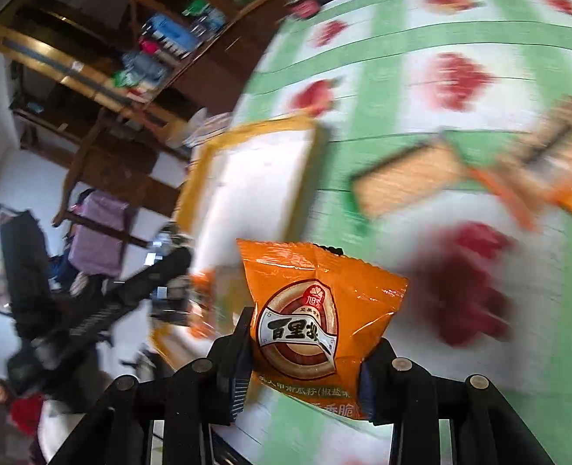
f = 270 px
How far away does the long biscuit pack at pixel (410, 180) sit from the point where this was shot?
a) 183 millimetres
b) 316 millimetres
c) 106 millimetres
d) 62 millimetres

a

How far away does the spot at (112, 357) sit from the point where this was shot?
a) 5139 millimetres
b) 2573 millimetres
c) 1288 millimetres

b

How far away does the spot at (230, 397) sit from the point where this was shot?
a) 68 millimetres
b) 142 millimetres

a

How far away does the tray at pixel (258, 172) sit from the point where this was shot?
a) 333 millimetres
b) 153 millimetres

a

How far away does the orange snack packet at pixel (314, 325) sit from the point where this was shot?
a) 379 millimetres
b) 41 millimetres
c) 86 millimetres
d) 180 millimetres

c

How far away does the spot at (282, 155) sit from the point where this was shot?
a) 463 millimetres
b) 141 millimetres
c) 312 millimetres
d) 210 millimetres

c

